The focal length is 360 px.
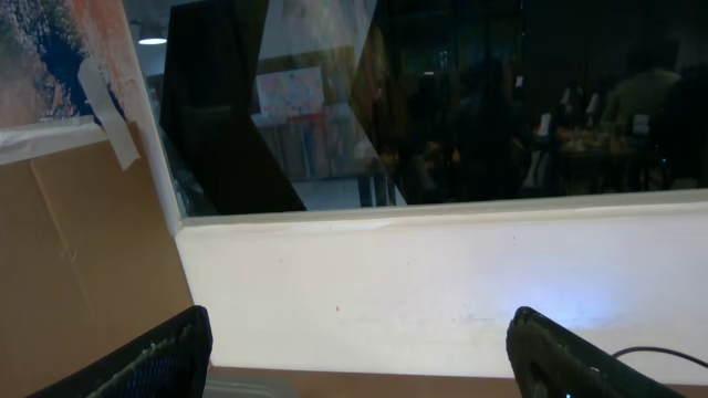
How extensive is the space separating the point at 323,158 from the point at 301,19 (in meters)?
0.26

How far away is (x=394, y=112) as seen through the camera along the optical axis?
2.176 feet

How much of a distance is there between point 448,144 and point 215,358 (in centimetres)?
75.2

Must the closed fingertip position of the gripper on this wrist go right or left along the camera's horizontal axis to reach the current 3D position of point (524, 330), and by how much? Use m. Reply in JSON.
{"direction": "right", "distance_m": 0.042}

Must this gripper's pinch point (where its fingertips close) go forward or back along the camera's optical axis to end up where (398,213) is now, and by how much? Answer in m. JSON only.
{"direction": "forward", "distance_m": 0.596}

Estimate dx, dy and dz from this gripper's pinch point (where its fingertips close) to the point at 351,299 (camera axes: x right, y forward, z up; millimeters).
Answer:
(-10, 661, -175)

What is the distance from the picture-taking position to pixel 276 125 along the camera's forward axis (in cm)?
71.8

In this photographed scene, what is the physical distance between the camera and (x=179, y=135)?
0.77 metres

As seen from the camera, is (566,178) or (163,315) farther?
(163,315)

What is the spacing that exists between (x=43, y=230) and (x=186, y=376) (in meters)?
0.61

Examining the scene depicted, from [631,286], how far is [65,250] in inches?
37.51

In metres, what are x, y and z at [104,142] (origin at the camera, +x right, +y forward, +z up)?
(-0.451, 0.637, 0.103)

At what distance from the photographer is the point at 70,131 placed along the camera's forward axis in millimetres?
579

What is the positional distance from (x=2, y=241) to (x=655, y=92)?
98.7 centimetres

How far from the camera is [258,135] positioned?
732 mm

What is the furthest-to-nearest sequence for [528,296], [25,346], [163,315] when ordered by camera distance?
[163,315] > [528,296] > [25,346]

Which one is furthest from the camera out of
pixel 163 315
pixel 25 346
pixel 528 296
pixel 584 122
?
pixel 163 315

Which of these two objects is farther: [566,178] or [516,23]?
[566,178]

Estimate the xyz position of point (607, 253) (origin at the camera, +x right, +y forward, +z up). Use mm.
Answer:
(442, 626, -95)

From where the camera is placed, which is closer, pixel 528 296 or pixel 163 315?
pixel 528 296

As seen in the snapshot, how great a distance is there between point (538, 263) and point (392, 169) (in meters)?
0.32

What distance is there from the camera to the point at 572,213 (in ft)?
2.03

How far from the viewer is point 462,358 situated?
748 mm

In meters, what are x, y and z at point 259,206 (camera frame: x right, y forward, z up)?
(-0.210, 0.780, -0.014)

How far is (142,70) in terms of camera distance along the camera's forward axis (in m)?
0.73

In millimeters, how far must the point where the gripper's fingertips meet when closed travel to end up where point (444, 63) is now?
611

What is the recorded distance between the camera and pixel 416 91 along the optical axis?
0.65 metres
